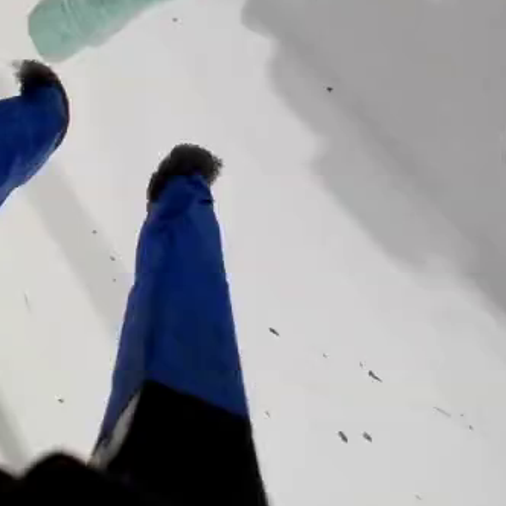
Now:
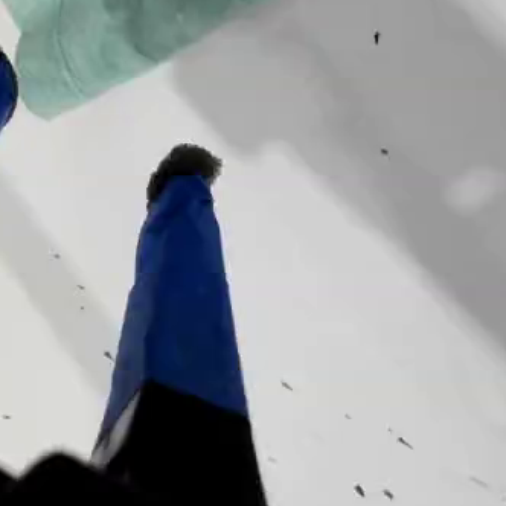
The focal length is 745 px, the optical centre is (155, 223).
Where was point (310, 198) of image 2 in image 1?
[282, 138]
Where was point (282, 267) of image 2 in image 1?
[266, 210]
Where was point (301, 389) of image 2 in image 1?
[286, 333]
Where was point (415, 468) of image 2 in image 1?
[386, 405]
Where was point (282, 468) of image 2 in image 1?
[279, 425]
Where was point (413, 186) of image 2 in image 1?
[358, 112]
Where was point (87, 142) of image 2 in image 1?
[117, 117]
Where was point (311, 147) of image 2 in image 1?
[280, 88]
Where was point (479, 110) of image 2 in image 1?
[400, 32]
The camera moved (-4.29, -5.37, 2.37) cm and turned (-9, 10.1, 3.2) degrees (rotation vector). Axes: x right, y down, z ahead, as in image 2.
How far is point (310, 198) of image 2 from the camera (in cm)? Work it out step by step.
Match in image 1: (282, 138)
Lens distortion: small
With the camera's turn undone = (282, 138) rotated by (9, -10.1, -3.2) degrees = (143, 15)
Disparity in y = 15 - 198 = -183 px
Pixels from centre = 15 - 223 = -208 px
Depth = (focal length × move down - pixels from centre × move ahead) / disparity = (745 × (-5.37) - (-208) × 2.37) / (-183) = (-4000.65 - (-492.96)) / (-183) = -3507.69 / (-183) = 19.2 cm
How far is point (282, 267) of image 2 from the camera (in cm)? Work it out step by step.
Match in image 1: (266, 210)
Lens distortion: small
With the camera's turn undone = (266, 210) rotated by (9, -10.1, -3.2) degrees = (130, 90)
Disparity in y = 90 - 267 = -177 px
Pixels from centre = 90 - 223 = -133 px
Depth = (focal length × move down - pixels from centre × move ahead) / disparity = (745 × (-5.37) - (-133) × 2.37) / (-177) = (-4000.65 - (-315.21)) / (-177) = -3685.44 / (-177) = 20.8 cm
